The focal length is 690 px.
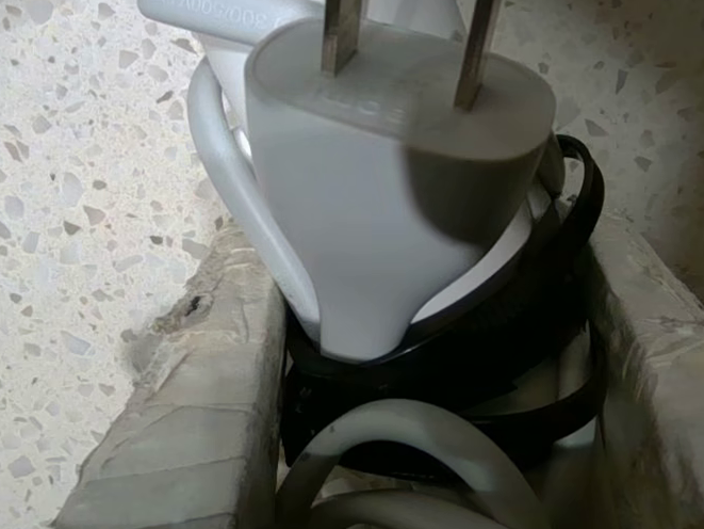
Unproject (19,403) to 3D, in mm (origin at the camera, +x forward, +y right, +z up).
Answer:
(158, -75, -32)

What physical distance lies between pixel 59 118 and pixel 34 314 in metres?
0.043

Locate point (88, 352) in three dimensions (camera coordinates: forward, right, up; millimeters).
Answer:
(152, -57, -19)

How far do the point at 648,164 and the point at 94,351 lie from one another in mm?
123

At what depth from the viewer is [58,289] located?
148 millimetres

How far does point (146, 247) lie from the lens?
143 millimetres

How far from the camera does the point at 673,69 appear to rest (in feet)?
0.422

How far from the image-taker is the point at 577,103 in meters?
0.133

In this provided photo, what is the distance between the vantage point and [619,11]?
0.413 ft

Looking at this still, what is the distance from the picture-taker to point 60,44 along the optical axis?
131 mm

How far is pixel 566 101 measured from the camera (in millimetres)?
132

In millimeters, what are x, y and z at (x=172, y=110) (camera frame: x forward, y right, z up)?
(134, -35, 30)

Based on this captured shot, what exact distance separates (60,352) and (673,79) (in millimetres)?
139

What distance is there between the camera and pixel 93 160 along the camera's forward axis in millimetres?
138

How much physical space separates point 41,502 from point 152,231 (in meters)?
0.076

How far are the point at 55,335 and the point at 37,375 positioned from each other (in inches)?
0.45

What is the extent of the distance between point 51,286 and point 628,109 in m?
0.124

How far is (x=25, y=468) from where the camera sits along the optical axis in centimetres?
16.4
